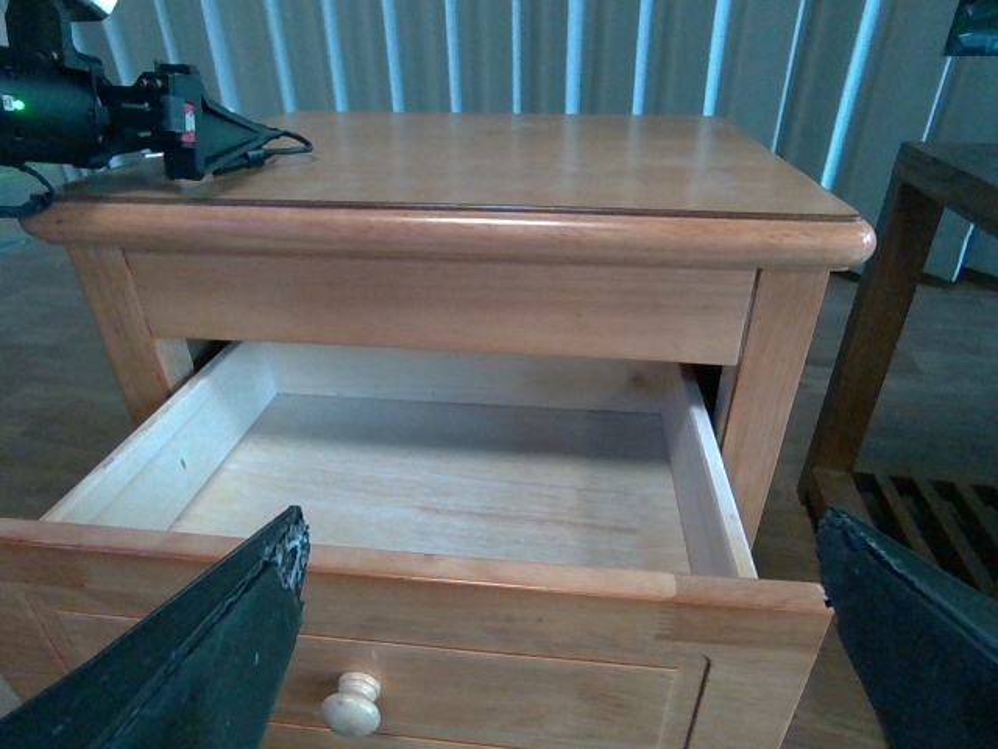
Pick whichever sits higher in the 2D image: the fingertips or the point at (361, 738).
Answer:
the fingertips
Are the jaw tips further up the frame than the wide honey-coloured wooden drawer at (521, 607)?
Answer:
yes
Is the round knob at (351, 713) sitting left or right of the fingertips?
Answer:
left
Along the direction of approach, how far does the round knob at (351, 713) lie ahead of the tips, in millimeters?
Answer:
77 mm
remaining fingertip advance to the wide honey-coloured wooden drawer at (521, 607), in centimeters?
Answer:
8.7 cm
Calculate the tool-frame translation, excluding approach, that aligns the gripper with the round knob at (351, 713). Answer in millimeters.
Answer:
70 mm left, then 178 mm down
